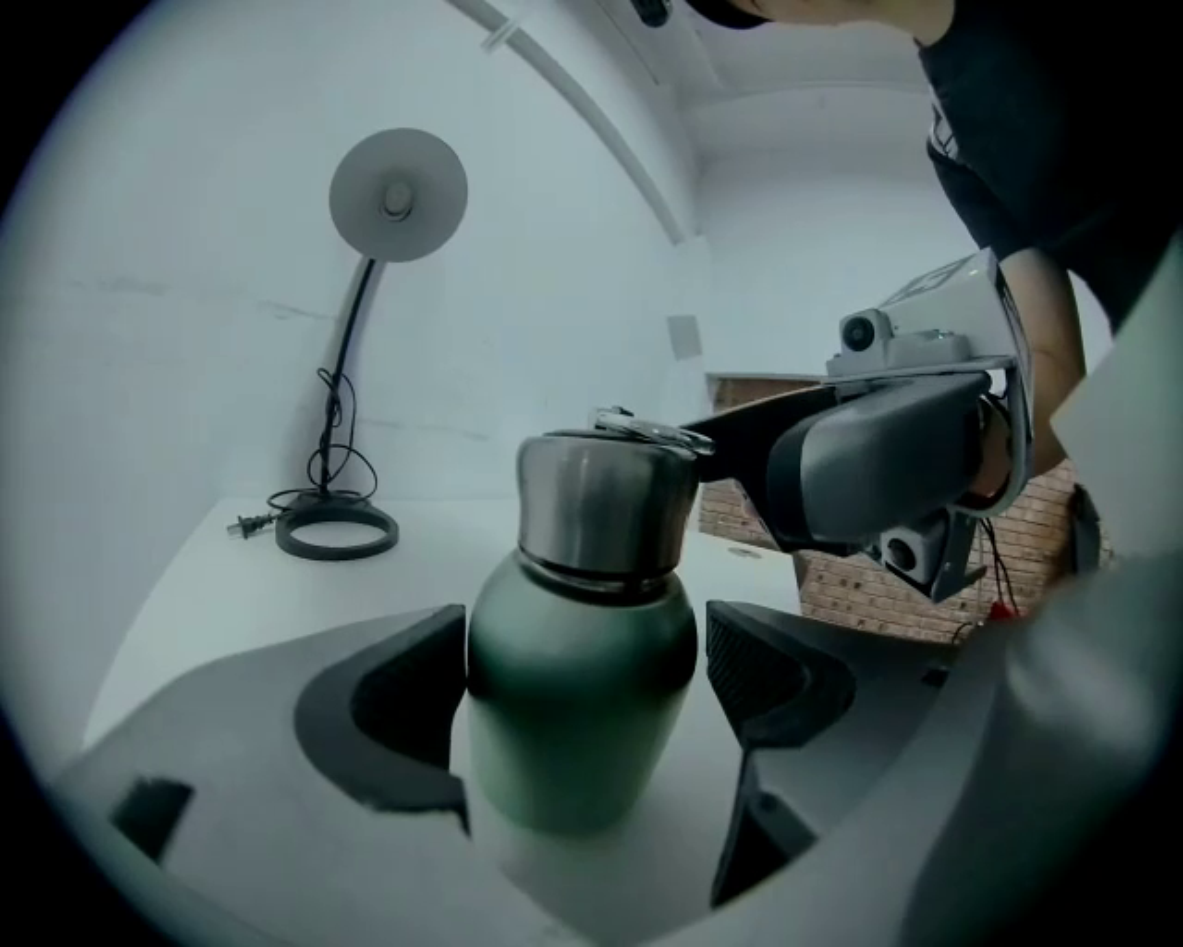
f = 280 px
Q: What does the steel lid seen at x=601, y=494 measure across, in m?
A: about 0.054 m
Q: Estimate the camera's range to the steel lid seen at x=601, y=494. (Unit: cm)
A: about 7.7 cm
